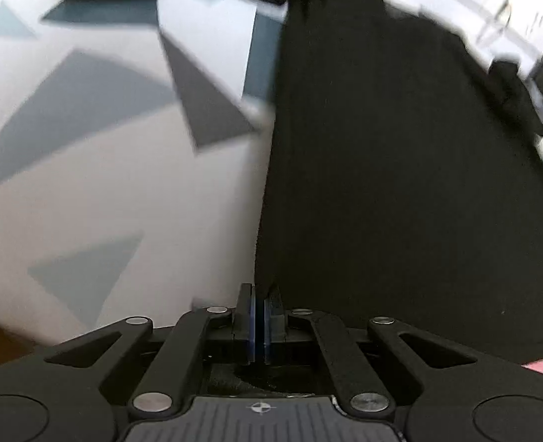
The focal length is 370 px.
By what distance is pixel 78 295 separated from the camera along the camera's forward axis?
15.4cm

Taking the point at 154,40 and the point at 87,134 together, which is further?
the point at 154,40

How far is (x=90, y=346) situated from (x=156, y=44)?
0.797 feet

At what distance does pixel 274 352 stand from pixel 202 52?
24.0 cm

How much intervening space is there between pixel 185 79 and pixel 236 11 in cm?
12.1

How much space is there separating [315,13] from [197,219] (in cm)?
25.0

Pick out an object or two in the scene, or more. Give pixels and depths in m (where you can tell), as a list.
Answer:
- black garment (398, 175)
- patterned tabletop (84, 185): 0.182 m

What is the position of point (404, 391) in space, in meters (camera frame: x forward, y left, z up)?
(0.070, -0.028, -0.036)

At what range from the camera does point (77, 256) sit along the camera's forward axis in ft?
0.54

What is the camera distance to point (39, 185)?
6.76 inches

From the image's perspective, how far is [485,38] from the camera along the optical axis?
1.795 ft

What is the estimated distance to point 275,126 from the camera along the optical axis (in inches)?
9.32

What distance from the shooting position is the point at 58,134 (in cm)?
18.9

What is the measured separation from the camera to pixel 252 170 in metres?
0.23

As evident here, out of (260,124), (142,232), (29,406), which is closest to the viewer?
(29,406)

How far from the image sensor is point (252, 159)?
229 millimetres

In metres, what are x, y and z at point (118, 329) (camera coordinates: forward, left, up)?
(0.089, 0.040, -0.029)

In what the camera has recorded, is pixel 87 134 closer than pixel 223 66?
Yes
